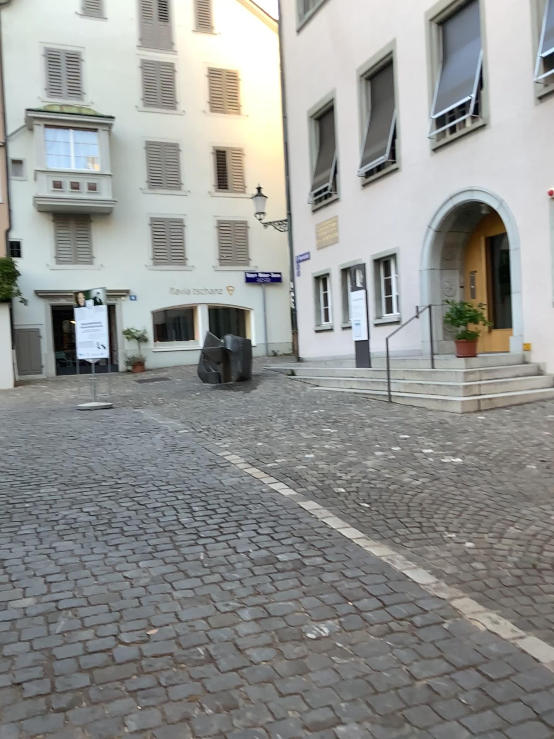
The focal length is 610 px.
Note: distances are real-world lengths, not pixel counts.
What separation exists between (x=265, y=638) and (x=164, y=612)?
1.81 ft

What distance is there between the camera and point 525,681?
2453mm

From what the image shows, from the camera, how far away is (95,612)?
301cm

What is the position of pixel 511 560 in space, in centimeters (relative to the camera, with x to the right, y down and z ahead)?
(139, 118, 363)

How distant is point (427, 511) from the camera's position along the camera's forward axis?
448cm

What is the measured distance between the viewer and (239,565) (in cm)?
356

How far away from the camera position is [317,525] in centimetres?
432

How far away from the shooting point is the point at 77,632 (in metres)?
2.82

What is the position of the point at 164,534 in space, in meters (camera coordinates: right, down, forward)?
(-0.74, 1.15, 4.09)

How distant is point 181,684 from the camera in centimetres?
241

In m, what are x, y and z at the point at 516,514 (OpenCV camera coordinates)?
(1.70, 1.07, 4.32)

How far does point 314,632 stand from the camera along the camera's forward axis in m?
2.82

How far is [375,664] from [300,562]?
1.09 metres

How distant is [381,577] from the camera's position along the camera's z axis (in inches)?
135
